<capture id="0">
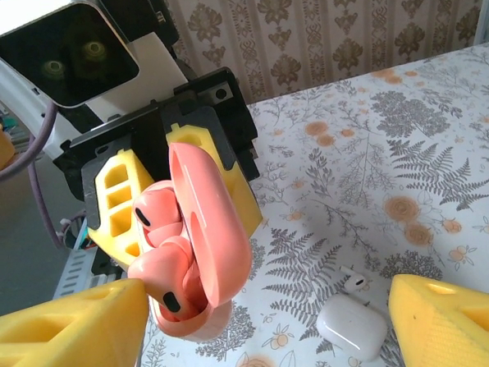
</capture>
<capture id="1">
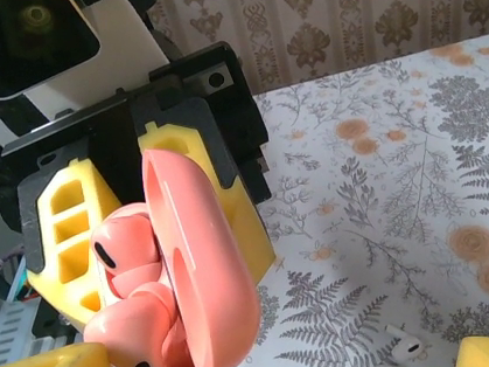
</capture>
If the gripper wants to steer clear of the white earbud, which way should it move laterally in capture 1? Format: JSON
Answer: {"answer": "left"}
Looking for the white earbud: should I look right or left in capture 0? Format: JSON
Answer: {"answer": "right"}
